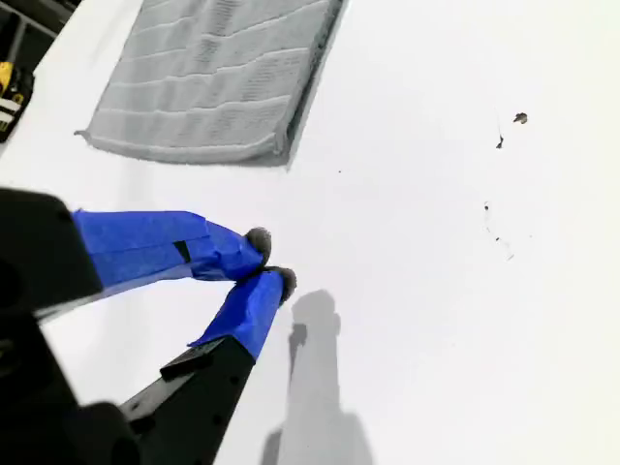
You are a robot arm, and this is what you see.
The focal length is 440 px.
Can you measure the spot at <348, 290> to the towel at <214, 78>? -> 181 mm.
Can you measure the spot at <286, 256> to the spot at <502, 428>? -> 99 mm.
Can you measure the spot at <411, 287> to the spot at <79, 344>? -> 235 mm.
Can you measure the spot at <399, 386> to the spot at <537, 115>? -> 88 mm.
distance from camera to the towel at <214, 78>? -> 271 mm.
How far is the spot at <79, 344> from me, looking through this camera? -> 279 mm.
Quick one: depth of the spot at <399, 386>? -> 129 mm.
